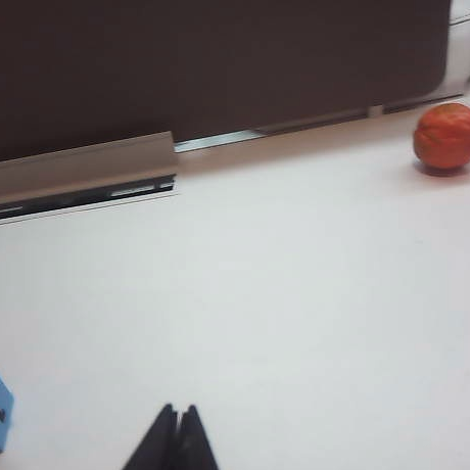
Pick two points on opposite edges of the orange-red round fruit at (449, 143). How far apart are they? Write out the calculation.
True size ≈ 7.4 cm
Endpoints: (449, 103), (449, 169)
Apparent size = 169 - 103 = 66 px
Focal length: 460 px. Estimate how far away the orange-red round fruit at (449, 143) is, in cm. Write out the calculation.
Distance = focal length * true size / apparent size = 460 * 7.4 / 66 = 51.6 cm
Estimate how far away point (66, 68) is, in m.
0.687
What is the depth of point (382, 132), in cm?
69.3
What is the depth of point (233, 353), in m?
0.385
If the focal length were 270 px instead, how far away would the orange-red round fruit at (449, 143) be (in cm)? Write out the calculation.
Distance = focal length * true size / apparent size = 270 * 7.4 / 66 = 30.3 cm
